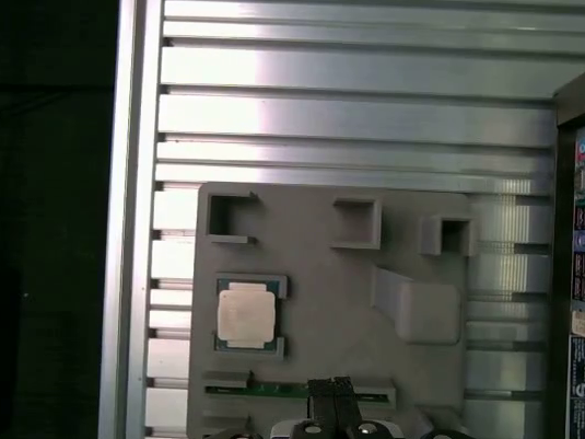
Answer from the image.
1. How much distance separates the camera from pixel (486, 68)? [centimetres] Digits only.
35.3
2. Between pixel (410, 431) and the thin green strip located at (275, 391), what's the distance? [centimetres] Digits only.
10.8
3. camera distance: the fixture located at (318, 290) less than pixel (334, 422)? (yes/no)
no
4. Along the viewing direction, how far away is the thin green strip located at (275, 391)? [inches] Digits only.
13.2
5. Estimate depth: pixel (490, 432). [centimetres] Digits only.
34.0
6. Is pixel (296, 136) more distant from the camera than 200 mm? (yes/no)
yes
